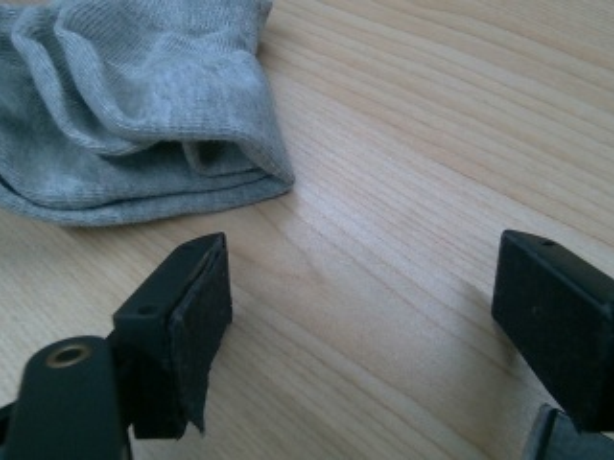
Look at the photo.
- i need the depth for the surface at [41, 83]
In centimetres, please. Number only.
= 11
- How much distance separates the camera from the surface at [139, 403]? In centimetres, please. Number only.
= 7
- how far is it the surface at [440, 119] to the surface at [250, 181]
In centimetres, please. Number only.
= 7
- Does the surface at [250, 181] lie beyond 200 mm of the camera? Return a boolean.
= false
